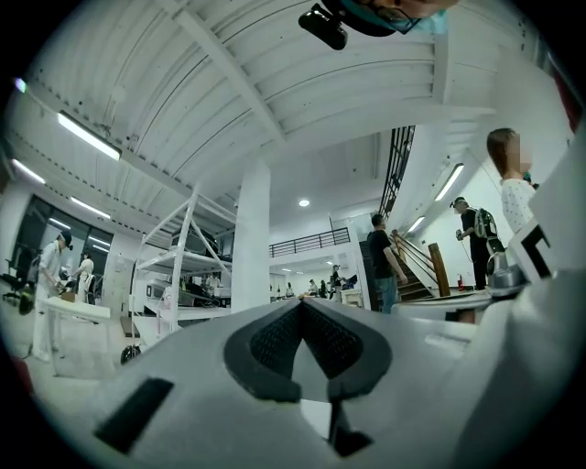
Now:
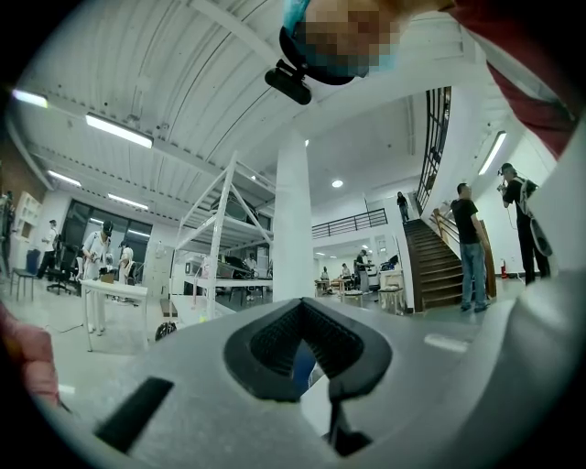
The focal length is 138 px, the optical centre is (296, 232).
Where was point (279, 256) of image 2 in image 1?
[239, 287]
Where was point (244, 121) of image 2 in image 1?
[213, 143]
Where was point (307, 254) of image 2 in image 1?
[265, 283]
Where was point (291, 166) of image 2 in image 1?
[252, 198]
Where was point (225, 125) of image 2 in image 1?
[194, 145]
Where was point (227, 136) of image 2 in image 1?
[195, 155]
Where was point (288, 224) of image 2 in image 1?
[247, 257]
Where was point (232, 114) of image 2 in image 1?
[201, 136]
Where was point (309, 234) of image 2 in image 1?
[267, 264]
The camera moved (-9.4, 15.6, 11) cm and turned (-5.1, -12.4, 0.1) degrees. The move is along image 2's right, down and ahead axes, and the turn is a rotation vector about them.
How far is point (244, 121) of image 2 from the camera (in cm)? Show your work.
Same point in image 1: (213, 143)
Lens distortion: too large to triangulate
Depth by eye: about 155.7 cm
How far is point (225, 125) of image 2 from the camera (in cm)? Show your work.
Same point in image 1: (194, 145)
Lens distortion: too large to triangulate
Depth by eye: about 158.4 cm
